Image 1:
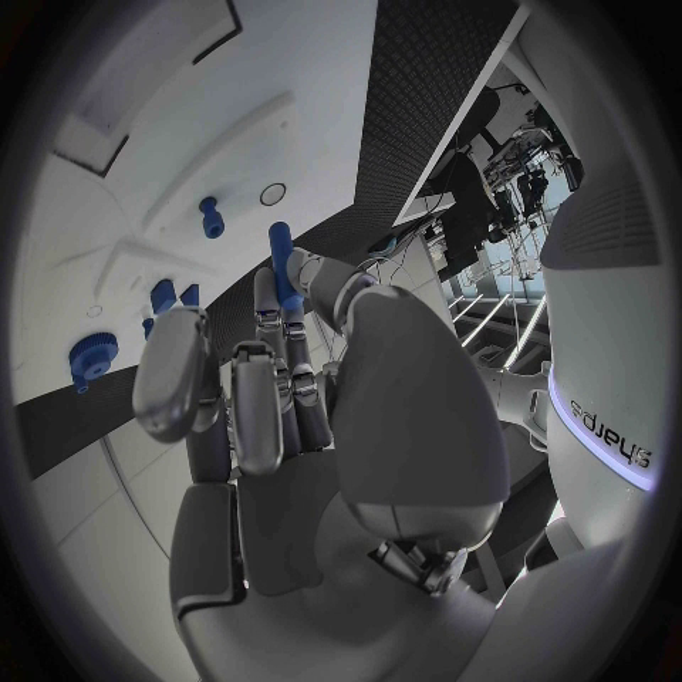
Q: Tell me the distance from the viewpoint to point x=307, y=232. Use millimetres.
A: 240
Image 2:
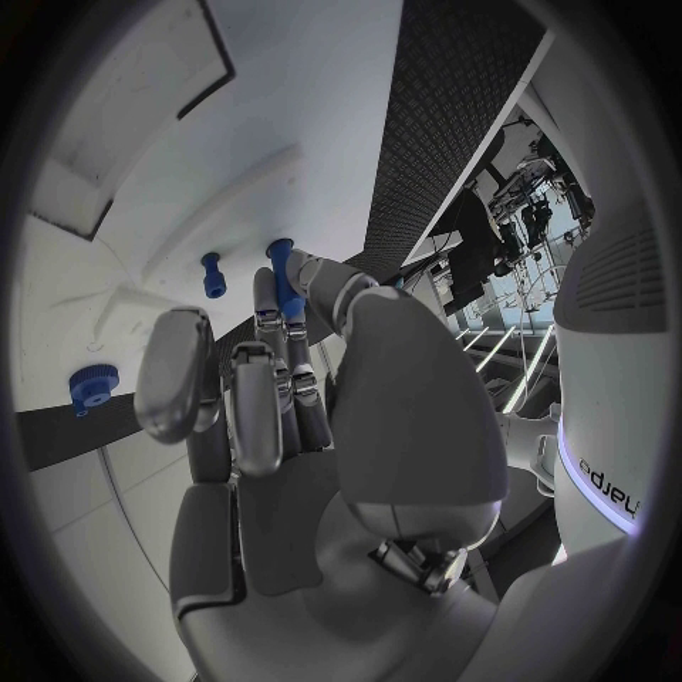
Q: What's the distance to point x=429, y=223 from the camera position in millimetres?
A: 269
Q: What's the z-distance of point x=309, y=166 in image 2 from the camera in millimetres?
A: 86
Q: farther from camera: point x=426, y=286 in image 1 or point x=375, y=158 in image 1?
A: point x=426, y=286 in image 1
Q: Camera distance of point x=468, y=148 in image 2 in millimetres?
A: 120
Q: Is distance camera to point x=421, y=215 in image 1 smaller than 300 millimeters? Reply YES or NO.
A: NO.
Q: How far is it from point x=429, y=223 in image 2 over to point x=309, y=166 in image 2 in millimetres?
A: 259
